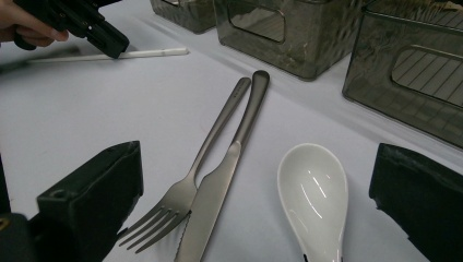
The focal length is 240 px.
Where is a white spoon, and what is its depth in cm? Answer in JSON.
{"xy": [312, 181], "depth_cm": 14.6}
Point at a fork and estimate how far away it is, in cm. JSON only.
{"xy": [169, 212], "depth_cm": 15.5}
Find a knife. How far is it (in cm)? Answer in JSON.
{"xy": [213, 189], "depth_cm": 16.5}
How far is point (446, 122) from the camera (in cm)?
16.3
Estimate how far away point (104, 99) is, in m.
0.261
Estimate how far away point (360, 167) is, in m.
0.163
